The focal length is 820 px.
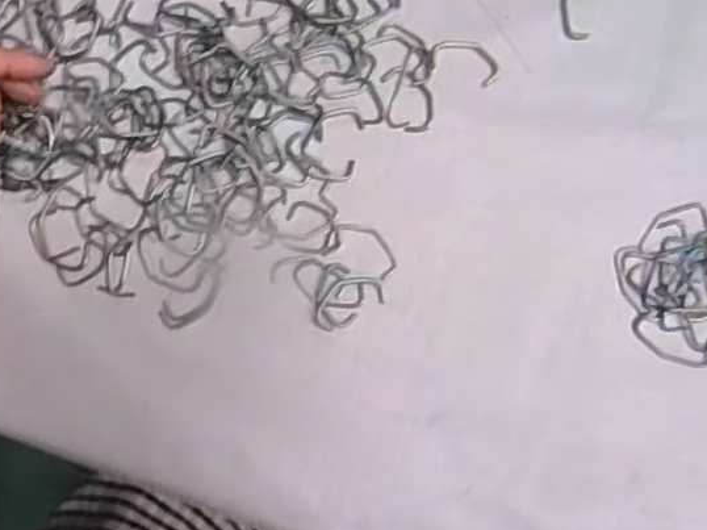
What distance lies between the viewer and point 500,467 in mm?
404

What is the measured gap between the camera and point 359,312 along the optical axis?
1.302 feet

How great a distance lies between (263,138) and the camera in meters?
0.393

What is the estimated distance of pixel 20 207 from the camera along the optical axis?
1.249 feet

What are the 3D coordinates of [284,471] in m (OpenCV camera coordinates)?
(-0.033, 0.095, 0.394)

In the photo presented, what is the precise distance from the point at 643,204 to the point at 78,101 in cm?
28.2

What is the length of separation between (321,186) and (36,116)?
0.139 metres

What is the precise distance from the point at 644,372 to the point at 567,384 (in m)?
0.038

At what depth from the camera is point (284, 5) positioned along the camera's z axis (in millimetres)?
397

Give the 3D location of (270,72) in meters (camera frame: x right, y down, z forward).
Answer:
(-0.041, -0.095, 0.393)

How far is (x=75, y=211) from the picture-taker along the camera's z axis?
384 mm

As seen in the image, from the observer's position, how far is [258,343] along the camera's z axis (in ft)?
1.295

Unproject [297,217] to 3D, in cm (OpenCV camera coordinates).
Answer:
(-2.8, -2.4, 39.6)

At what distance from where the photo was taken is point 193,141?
390 millimetres

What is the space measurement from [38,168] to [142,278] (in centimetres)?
7.1

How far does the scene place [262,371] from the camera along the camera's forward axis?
395 mm

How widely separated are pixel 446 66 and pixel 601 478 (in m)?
0.212

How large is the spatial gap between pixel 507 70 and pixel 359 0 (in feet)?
0.271
